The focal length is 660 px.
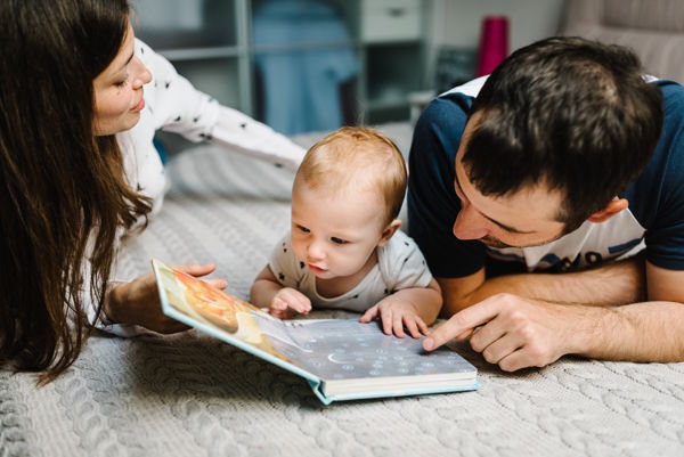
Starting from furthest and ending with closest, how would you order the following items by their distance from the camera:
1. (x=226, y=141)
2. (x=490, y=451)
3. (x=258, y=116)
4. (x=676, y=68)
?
1. (x=258, y=116)
2. (x=676, y=68)
3. (x=226, y=141)
4. (x=490, y=451)

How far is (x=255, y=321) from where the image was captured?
83 centimetres

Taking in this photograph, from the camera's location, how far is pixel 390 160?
98 centimetres

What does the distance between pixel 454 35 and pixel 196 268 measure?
9.45 feet

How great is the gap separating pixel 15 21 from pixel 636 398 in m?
0.86

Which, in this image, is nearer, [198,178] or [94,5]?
[94,5]

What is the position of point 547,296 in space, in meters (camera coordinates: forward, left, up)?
(1.06, -0.33, -0.11)

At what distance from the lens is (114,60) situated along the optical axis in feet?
2.90

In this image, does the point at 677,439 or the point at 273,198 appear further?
the point at 273,198

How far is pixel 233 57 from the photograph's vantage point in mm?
2979

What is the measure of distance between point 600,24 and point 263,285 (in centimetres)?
197

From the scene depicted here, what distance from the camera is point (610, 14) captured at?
2424mm

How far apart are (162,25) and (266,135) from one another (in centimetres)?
136

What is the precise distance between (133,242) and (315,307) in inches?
19.9

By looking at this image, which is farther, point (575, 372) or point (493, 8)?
point (493, 8)

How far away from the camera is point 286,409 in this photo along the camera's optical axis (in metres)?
0.79

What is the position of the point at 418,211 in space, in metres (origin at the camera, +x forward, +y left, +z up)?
(1.10, -0.13, 0.03)

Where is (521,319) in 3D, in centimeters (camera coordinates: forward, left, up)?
(85, -23, -12)

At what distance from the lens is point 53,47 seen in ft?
2.53

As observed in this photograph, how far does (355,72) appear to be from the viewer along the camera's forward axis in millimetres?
3314

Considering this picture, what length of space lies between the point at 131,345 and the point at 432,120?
57cm

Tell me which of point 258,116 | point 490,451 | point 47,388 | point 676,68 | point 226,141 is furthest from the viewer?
point 258,116

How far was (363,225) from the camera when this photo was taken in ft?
3.15
